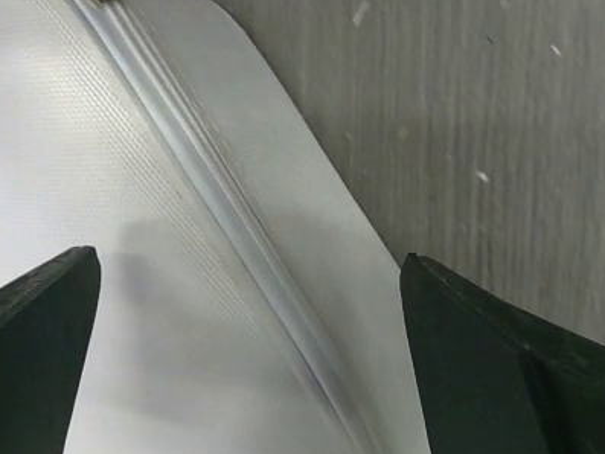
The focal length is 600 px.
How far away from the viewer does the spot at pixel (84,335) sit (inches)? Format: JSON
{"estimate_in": 5}
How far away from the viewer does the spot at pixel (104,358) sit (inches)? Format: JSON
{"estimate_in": 7}
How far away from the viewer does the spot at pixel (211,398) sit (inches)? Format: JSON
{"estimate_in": 7}
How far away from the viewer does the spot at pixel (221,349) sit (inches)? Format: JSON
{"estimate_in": 7}
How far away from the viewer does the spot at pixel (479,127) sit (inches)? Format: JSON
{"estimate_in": 9}
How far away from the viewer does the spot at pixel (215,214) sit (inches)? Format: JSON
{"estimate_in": 6}
